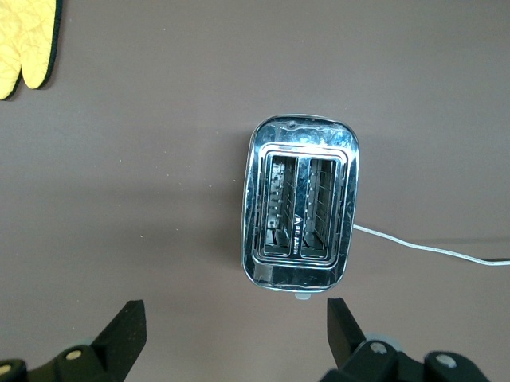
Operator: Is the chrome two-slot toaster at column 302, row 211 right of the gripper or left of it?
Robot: right
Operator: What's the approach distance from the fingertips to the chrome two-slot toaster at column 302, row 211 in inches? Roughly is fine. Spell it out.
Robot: eleven inches
